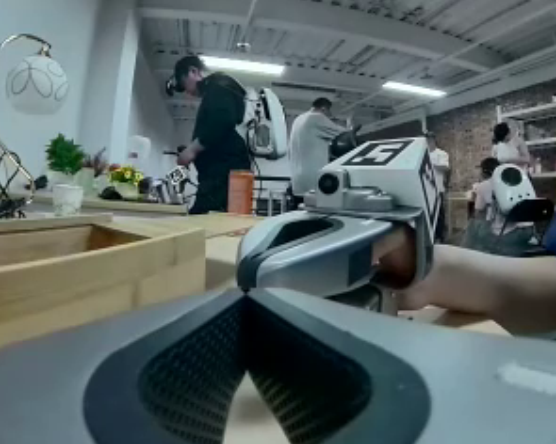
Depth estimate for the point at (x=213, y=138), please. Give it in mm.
approximately 1395 mm
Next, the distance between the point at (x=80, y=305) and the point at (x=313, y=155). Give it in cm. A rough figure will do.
approximately 183 cm
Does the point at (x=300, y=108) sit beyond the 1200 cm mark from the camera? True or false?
false
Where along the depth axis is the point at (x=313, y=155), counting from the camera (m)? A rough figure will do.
approximately 1.87 m
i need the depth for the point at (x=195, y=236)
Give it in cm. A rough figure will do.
approximately 25 cm
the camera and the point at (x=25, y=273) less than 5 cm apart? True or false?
false
